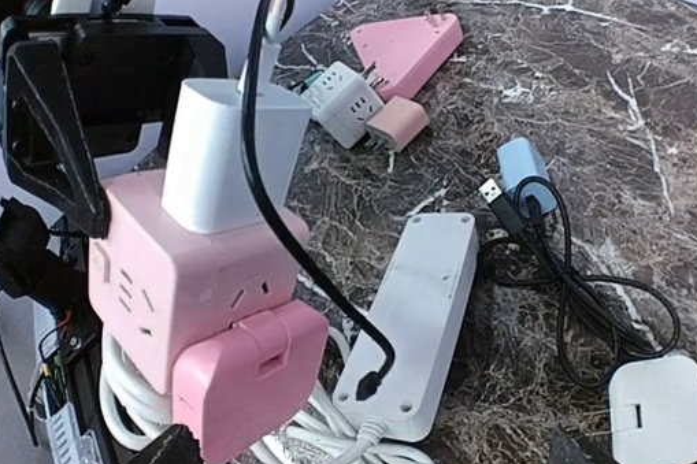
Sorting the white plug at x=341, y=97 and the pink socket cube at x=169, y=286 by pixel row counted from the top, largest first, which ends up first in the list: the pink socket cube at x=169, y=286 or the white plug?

the pink socket cube

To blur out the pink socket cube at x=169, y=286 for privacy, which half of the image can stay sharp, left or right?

right

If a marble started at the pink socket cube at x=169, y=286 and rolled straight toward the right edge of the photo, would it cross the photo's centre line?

yes

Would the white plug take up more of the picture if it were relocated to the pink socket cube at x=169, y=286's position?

yes

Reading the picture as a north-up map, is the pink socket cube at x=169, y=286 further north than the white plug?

no

